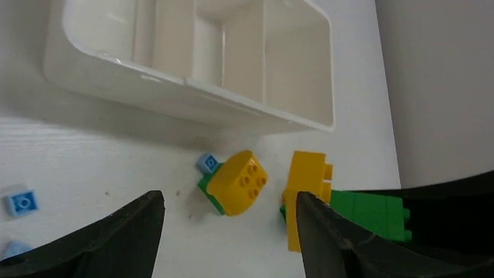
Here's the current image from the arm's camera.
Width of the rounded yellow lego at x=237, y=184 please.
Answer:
Probably around 5.4 centimetres.
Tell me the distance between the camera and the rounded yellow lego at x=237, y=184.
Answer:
Close to 31.8 centimetres.
